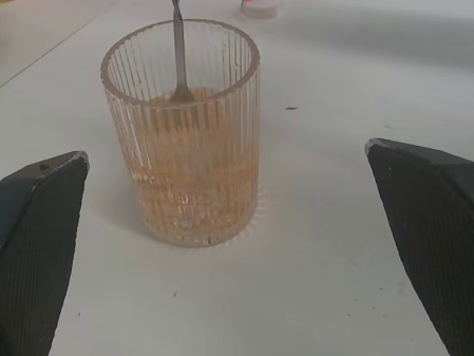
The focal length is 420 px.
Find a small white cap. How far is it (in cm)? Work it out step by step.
Pixel: (259, 4)
Edge pixels: (242, 4), (283, 4)
Size in pixels = 283 - 242 = 41 px
Actual size ~ 3.8 cm
Distance = focal length * actual size / size in pixels = 420 * 3.8 / 41 = 38.9 cm
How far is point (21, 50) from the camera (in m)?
0.385
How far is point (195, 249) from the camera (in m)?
0.212
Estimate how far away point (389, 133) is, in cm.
25.5
